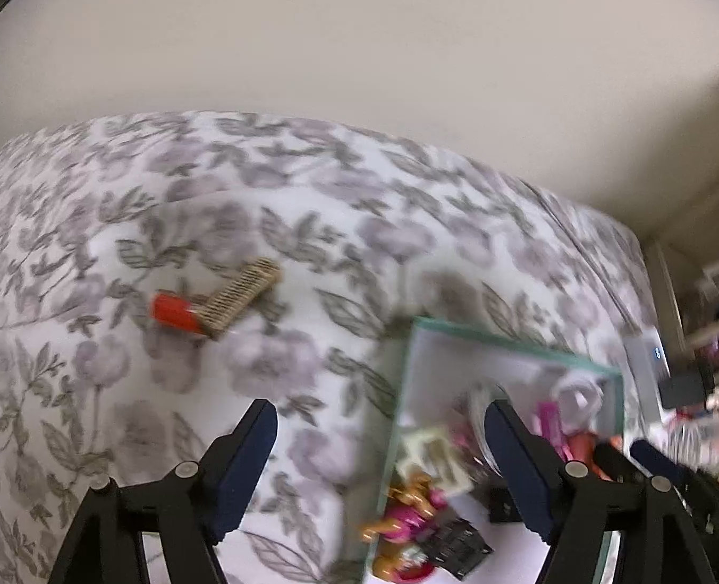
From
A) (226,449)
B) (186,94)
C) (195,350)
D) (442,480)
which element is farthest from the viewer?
(186,94)

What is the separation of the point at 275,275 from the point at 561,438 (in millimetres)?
266

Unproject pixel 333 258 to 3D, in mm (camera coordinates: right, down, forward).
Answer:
(-22, -29, 281)

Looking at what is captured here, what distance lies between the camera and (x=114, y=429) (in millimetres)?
190

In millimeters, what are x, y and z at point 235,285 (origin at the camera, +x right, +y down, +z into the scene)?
(-93, -6, 234)

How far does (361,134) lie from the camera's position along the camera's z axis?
362 mm

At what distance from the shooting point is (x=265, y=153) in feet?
1.079

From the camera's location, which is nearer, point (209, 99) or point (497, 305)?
point (497, 305)

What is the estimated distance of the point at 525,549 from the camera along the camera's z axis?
18.5 centimetres

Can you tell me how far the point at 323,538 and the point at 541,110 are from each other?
0.491m

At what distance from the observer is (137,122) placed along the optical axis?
342mm

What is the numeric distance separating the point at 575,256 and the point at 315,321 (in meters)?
0.318

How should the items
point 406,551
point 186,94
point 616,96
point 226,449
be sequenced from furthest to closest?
1. point 186,94
2. point 616,96
3. point 406,551
4. point 226,449

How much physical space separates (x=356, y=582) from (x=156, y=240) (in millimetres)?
337

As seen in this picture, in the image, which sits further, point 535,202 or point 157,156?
point 535,202

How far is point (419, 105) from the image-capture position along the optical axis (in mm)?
347

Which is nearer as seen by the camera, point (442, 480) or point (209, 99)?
point (442, 480)

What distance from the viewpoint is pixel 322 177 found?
0.321 meters

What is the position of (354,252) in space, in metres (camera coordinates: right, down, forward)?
(-0.004, -0.035, 0.288)

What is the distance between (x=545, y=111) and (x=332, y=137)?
26.4cm

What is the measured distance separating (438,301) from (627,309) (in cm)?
27.4

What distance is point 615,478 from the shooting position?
5.03 inches

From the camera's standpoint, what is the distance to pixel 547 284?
309mm
